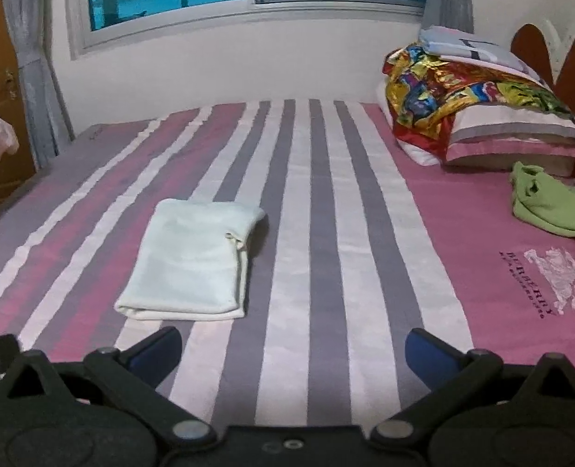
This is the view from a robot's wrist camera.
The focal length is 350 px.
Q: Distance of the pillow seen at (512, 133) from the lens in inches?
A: Approx. 27.1 inches
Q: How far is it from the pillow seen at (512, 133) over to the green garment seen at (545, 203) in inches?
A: Approx. 8.5 inches
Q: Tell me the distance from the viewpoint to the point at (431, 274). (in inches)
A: Approx. 19.5 inches
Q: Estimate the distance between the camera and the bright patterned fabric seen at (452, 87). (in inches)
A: Approx. 28.5 inches
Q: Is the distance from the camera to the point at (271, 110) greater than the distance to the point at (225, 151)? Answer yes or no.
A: Yes
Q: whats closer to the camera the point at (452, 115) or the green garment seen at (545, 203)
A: The green garment seen at (545, 203)
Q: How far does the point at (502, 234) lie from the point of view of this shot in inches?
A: Approx. 22.7 inches
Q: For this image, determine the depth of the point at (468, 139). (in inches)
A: Approx. 27.9 inches
